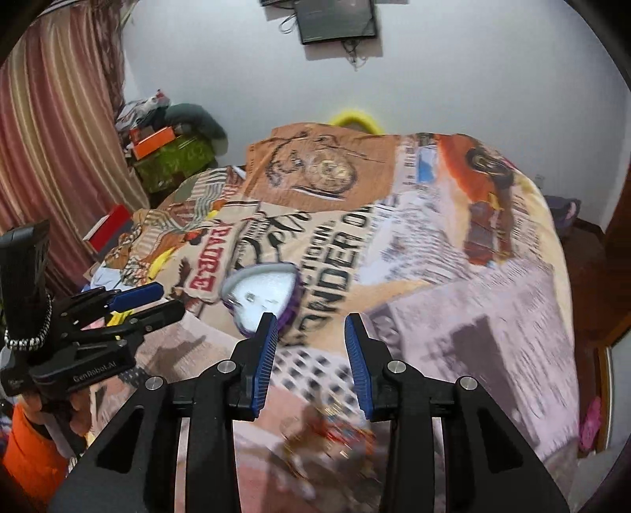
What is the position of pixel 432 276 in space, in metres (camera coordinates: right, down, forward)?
(0.137, 0.017, 0.243)

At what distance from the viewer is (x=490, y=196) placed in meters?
0.418

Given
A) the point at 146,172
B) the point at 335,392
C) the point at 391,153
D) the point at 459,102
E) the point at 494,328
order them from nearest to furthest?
the point at 335,392 < the point at 494,328 < the point at 391,153 < the point at 459,102 < the point at 146,172

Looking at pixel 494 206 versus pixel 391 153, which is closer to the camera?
pixel 494 206

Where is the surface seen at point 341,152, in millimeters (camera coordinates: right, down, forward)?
(90, -285, 596)

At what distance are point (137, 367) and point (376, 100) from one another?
143.6 cm

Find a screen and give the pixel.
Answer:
(335, 19)

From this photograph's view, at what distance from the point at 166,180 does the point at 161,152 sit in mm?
223

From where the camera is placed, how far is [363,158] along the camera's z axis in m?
0.602

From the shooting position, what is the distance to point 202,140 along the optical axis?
4.798ft

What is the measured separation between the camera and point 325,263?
0.315m

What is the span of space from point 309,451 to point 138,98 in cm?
246.5

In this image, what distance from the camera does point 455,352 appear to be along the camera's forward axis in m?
0.196

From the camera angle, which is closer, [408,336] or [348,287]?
[408,336]

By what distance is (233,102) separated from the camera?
130.0 centimetres

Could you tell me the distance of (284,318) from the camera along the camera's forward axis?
253 mm

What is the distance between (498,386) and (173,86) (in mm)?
2158

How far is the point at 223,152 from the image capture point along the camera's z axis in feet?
5.314
